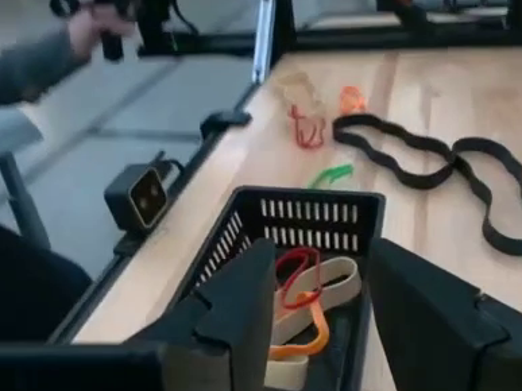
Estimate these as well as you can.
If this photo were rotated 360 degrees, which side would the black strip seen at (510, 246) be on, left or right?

right

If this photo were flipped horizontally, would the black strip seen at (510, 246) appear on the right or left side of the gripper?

left

